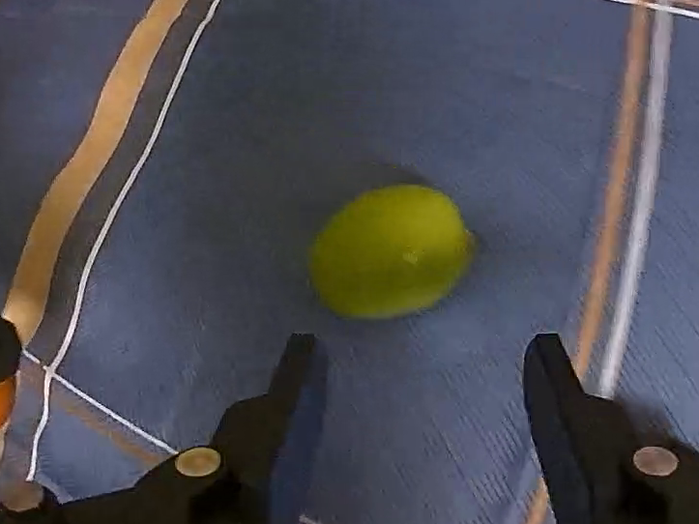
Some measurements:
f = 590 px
Operator: Determine the physical width of the green fruit near (398, 247). In mm, please.
Robot: Around 48mm.
Operator: How far away does the green fruit near (398, 247) sit from the point where this was shot? In mm, please.
Robot: Around 159mm.
